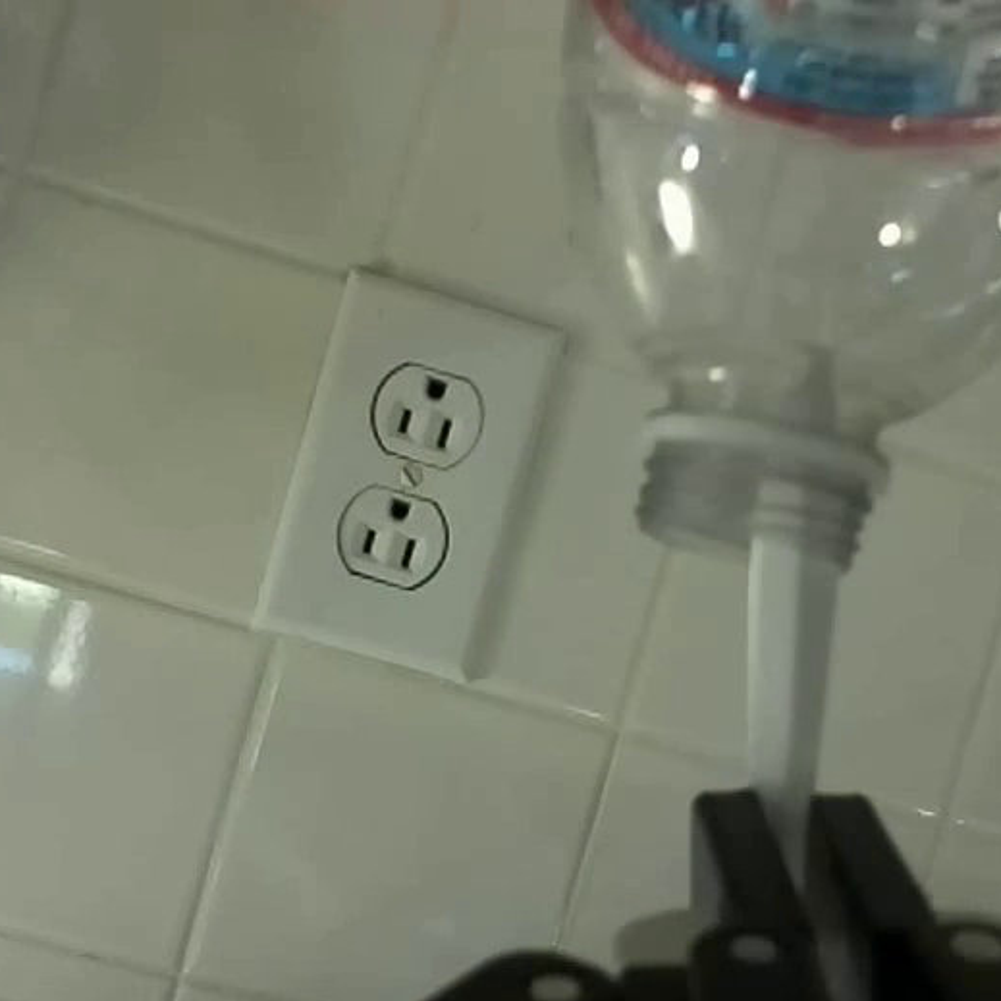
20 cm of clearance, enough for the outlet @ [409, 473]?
Yes.

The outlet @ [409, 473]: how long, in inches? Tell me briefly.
Taking its longest dimension, the outlet @ [409, 473] measures about 4.4 in.

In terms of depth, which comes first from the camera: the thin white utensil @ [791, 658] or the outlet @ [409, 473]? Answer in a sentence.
Of the thin white utensil @ [791, 658] and the outlet @ [409, 473], nearest the camera position is the thin white utensil.

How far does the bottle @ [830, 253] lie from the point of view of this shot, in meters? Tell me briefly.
The depth of the bottle @ [830, 253] is 0.151 m.

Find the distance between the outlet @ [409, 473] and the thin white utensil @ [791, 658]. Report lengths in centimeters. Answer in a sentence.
The vector from the outlet @ [409, 473] to the thin white utensil @ [791, 658] has a length of 28.5 cm.

